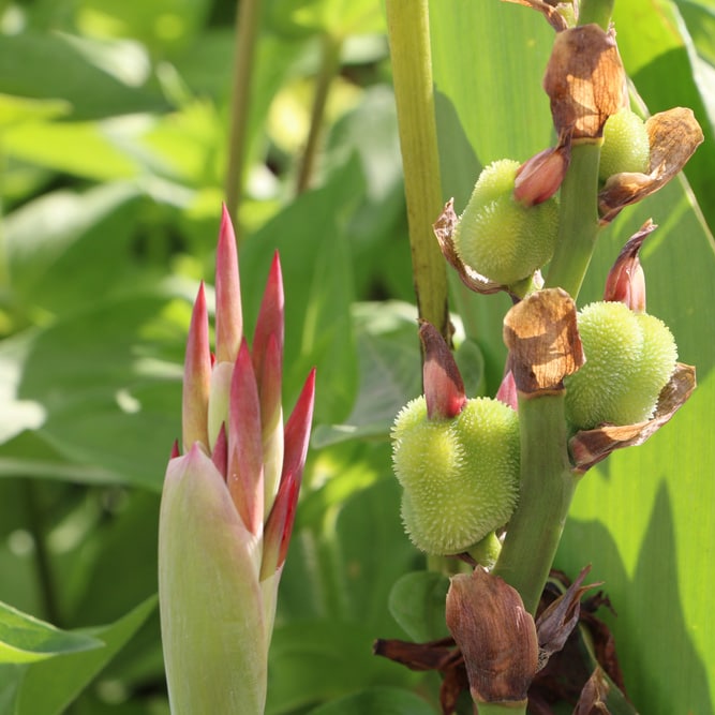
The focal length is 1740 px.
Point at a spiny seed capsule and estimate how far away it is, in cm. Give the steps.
Position in the image: (457, 473)
Endpoints: (440, 554), (474, 398)
Size in pixels = sqrt((474 - 440)**2 + (554 - 398)**2) = 160 px
Real size ~ 2.8 cm
Distance from the camera = focal length * real size / size in pixels = 1740 * 2.8 / 160 = 30.4 cm
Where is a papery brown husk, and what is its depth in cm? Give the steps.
Position in the image: (632, 433)
Endpoints: (574, 464), (695, 381)
Size in pixels = sqrt((695 - 574)**2 + (464 - 381)**2) = 147 px
Real size ~ 2.6 cm
Distance from the camera = focal length * real size / size in pixels = 1740 * 2.6 / 147 = 30.8 cm
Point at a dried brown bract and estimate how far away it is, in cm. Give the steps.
Position in the image: (492, 636)
Endpoints: (472, 572), (514, 701)
Size in pixels = sqrt((514 - 472)**2 + (701 - 572)**2) = 136 px
Real size ~ 2.4 cm
Distance from the camera = focal length * real size / size in pixels = 1740 * 2.4 / 136 = 30.7 cm
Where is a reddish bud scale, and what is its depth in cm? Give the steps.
Position in the image: (246, 444)
Endpoints: (241, 343), (250, 532)
Size in pixels = sqrt((250 - 241)**2 + (532 - 343)**2) = 189 px
Real size ~ 3.4 cm
Distance from the camera = focal length * real size / size in pixels = 1740 * 3.4 / 189 = 31.3 cm
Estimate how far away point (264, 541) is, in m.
0.330
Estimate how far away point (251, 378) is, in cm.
31.7
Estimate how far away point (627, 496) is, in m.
0.395
